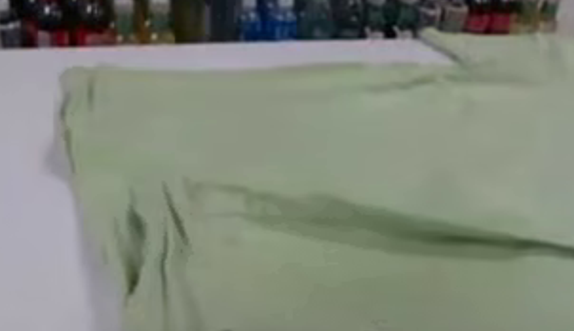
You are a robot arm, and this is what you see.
depth of the surface at (286, 78)
(in cm) Roughly is fine.
48cm
Measure the surface at (491, 189) to the surface at (426, 88), straight line. (in cm) Roughly is fine.
14cm
Say which is nearer to the lens: the surface at (229, 297) or the surface at (426, 88).
the surface at (229, 297)
What's nearer the camera in this picture, the surface at (491, 189) or the surface at (459, 77)?
the surface at (491, 189)
